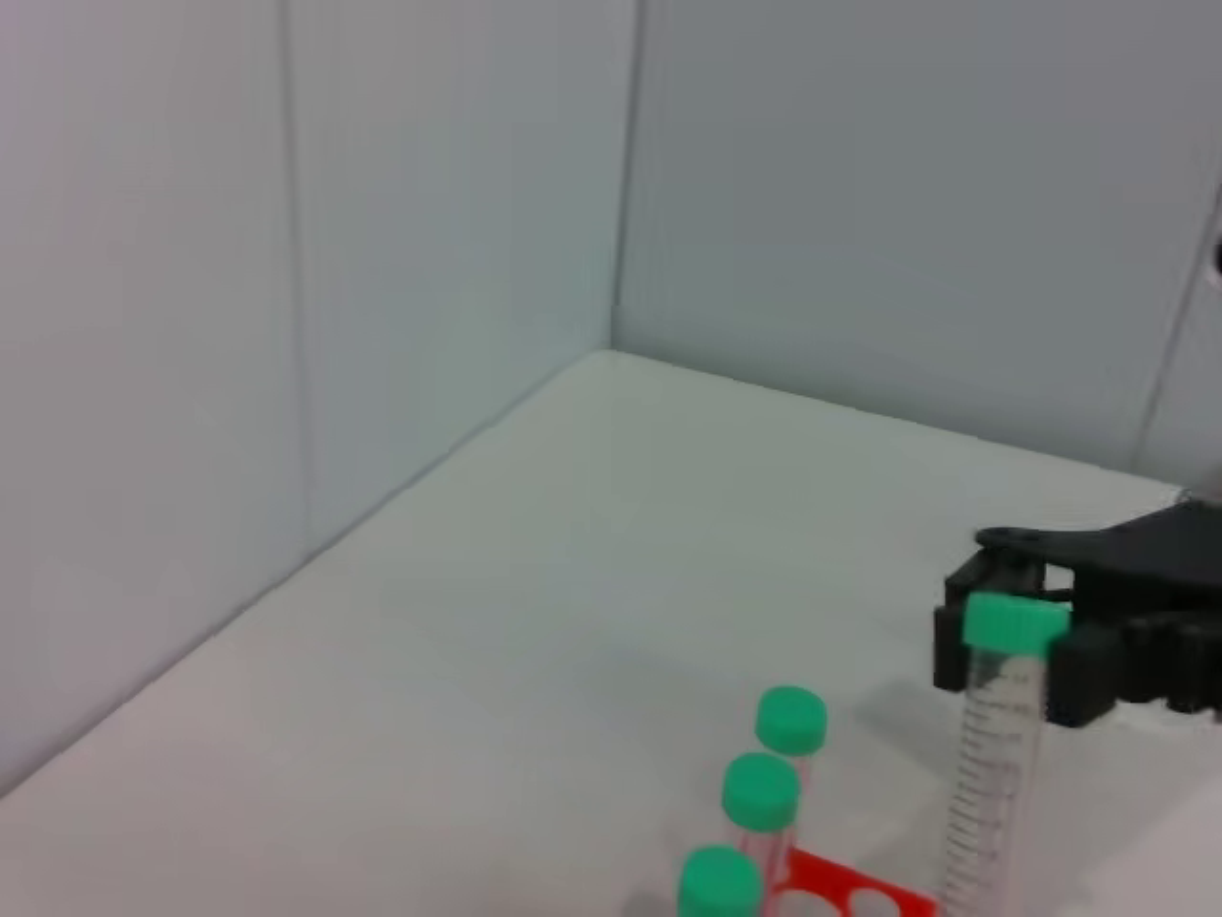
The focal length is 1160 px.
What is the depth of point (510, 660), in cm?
54.9
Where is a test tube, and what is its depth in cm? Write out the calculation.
Pixel: (791, 717)
Opposite edges: (756, 719), (821, 746)
Span in the image = √((821 - 756)² + (746 - 719)²) = 70 px
Actual span ≈ 2.1 cm
Depth = focal length × actual span / span in the image = 1160 × 2.1 / 70 = 34.8 cm
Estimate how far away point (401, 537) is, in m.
0.633
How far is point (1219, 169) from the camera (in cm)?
70.4
